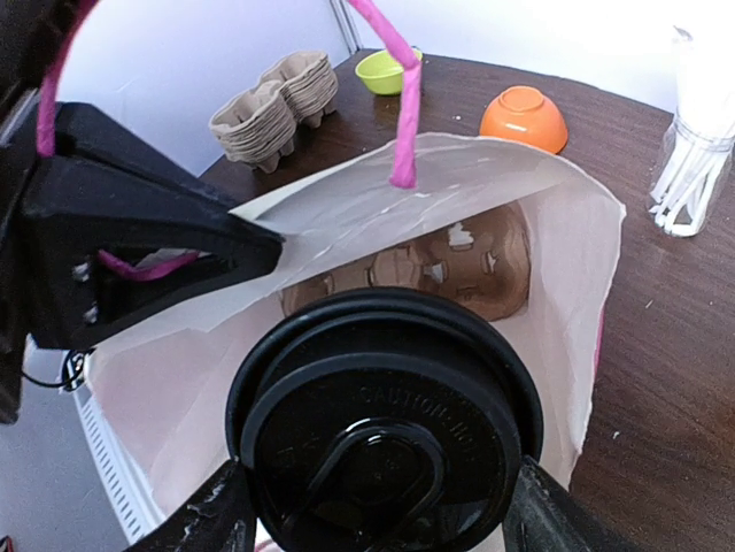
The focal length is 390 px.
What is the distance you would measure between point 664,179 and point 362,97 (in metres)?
0.496

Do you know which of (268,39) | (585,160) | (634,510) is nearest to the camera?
(634,510)

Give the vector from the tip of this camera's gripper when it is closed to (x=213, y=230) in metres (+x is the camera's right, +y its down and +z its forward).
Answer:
(-0.046, -0.066, 0.009)

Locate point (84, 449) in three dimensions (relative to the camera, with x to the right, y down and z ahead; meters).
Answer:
(-0.374, 0.228, 0.374)

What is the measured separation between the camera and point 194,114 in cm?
64.2

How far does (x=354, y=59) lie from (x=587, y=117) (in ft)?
1.662

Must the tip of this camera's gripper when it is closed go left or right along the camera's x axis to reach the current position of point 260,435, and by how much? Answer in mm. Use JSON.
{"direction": "left", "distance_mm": 28}

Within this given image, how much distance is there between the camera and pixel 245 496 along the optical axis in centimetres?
8.8

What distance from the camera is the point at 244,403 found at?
0.316 feet

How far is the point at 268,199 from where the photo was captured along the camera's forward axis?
0.360ft

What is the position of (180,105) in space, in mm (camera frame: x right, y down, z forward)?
(-353, -308, 613)

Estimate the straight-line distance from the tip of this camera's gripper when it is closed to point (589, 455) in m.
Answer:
0.240

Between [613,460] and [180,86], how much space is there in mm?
803

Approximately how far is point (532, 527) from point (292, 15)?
2.870ft

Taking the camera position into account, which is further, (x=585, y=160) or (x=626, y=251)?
(x=585, y=160)

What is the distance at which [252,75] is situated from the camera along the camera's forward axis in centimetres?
69.0

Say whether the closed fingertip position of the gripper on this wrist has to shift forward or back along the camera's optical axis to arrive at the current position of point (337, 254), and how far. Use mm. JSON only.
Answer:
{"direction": "forward", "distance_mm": 38}

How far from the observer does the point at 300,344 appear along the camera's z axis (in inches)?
3.62

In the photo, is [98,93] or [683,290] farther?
[98,93]

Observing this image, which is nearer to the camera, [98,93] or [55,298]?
[55,298]

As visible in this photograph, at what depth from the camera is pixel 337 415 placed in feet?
0.272

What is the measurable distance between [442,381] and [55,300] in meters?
0.100

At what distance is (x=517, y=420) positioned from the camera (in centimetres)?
9.2

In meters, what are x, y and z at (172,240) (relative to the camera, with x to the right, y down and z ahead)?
(-0.053, -0.008, 0.094)

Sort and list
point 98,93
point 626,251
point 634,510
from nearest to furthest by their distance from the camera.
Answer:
point 634,510 < point 626,251 < point 98,93

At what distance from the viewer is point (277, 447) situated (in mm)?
85

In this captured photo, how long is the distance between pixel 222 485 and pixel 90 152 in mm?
90
